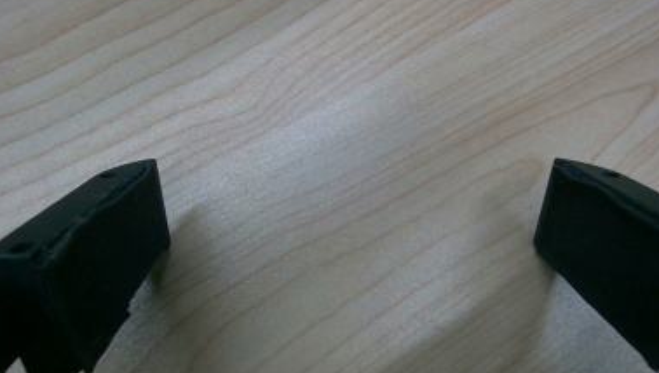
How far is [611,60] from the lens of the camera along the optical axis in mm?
121

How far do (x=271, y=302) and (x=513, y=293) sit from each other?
0.194 feet

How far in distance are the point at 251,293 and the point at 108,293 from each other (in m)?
0.03

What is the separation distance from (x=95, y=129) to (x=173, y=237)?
4.2 centimetres

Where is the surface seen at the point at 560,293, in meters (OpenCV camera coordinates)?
(0.057, 0.026, 0.093)

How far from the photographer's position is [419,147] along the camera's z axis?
10.8 centimetres

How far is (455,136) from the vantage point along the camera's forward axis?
10.9 cm

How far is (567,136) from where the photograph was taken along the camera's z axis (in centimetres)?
11.0

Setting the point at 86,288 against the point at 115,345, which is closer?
the point at 86,288

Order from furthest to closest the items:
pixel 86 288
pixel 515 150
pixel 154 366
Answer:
pixel 515 150 > pixel 154 366 > pixel 86 288

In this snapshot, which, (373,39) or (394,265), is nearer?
(394,265)

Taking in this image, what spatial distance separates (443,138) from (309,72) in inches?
1.77

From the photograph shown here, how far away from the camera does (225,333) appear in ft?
0.29

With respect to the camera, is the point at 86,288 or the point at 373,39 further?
the point at 373,39

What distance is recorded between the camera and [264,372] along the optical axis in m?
0.09

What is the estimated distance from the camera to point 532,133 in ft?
0.36

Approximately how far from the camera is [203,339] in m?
0.09

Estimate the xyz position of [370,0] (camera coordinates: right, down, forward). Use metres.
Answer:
(0.014, -0.063, 0.128)

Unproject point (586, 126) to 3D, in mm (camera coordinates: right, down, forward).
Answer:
(76, -18, 112)

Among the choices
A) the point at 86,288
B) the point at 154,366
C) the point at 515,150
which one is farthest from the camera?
the point at 515,150

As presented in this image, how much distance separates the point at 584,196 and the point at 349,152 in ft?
0.18

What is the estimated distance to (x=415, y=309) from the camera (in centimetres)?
9.1
